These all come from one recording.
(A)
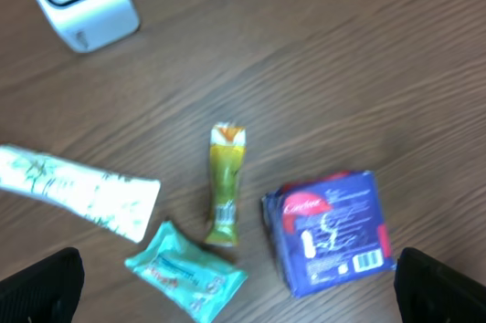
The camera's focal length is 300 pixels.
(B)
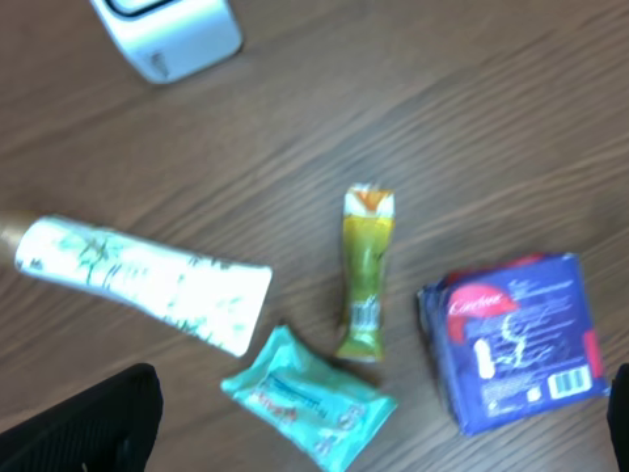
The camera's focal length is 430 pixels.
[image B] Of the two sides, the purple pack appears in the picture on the right.
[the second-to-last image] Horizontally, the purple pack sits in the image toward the right.
